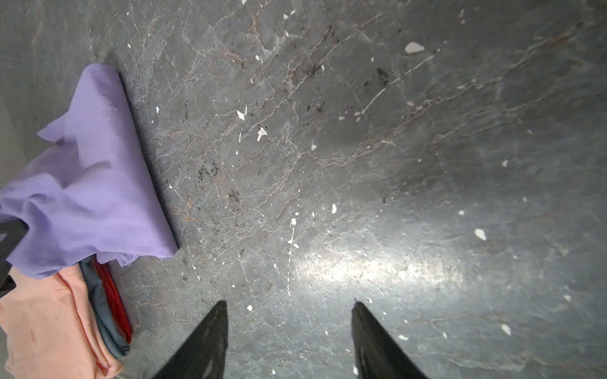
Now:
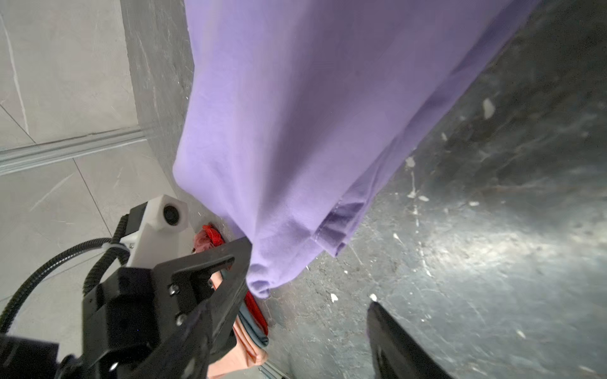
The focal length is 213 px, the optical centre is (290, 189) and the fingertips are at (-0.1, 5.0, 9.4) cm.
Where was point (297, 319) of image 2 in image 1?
[173, 325]
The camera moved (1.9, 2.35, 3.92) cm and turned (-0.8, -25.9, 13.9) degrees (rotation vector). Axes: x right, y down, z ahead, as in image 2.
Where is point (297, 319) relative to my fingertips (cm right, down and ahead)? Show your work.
Same point in image 1: (173, 325)
Lens distortion: small, but non-square pixels can throw off triangulation
Depth by eye ≈ 30.3 cm
Right of the camera ≈ 0.9 cm
Down from the camera ≈ 17.3 cm
Offset = (right, down, depth) - fingertips = (0.9, 17.3, 30.3) - (-0.1, 5.0, 9.4) = (1.0, 12.3, 20.9) cm
Between the fingers? no
